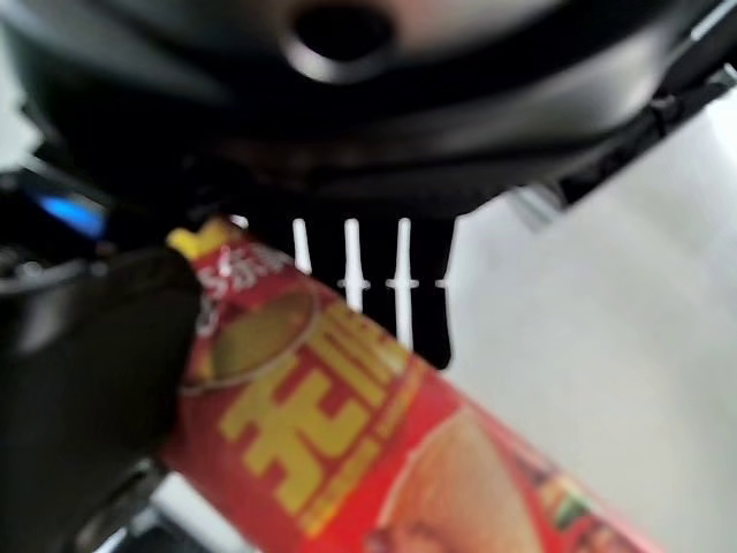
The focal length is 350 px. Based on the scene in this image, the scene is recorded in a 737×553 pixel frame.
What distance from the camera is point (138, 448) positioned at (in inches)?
2.53

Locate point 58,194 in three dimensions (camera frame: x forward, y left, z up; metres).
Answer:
(0.061, 0.054, 0.017)

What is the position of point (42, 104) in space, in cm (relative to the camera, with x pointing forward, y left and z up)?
(4.9, 4.6, 2.6)

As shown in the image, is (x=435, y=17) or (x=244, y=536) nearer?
(x=435, y=17)

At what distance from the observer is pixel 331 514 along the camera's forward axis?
0.202 feet

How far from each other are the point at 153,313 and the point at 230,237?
0.117ft

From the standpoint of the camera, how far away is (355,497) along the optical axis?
6.2 centimetres

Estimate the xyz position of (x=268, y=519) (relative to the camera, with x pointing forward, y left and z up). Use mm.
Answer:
(63, 18, -42)

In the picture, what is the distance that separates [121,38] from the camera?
0.041m

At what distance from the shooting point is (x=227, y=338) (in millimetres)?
75

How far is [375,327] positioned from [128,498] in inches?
2.55

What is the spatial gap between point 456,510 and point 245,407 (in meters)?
0.044

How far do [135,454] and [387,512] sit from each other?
0.047m

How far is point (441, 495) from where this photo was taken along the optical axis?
63 millimetres

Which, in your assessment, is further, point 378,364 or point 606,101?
point 378,364

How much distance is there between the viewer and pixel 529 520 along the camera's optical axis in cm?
6.2

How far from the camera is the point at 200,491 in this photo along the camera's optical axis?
6.8cm

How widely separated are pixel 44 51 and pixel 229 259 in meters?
0.048

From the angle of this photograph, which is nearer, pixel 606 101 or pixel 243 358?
pixel 606 101

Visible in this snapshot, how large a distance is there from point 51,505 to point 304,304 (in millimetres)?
55

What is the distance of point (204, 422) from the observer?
2.70 inches
